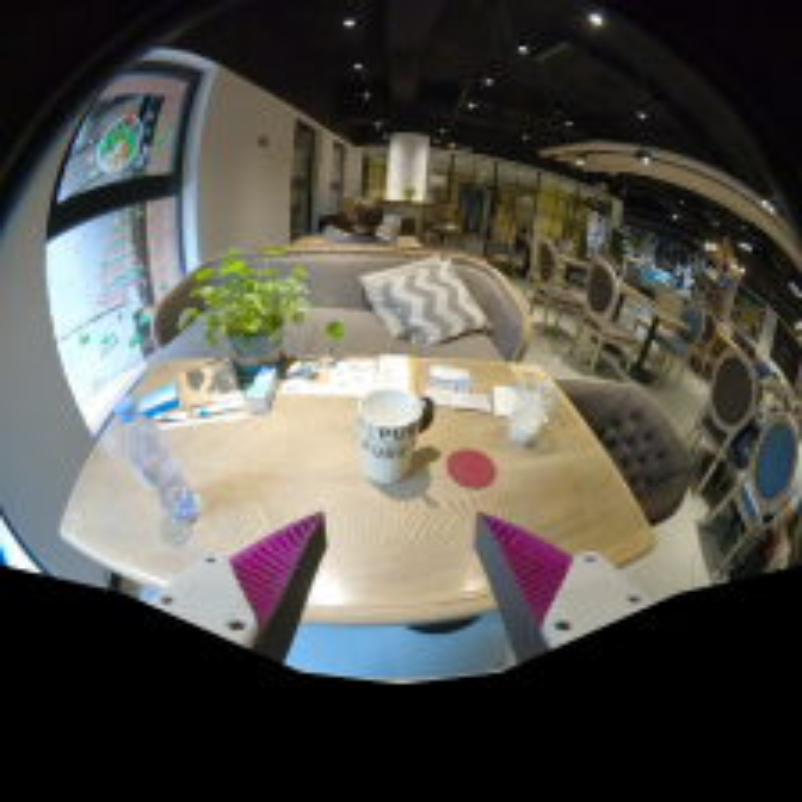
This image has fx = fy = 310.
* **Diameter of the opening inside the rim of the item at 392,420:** 83 mm
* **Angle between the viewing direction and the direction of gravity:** 52°
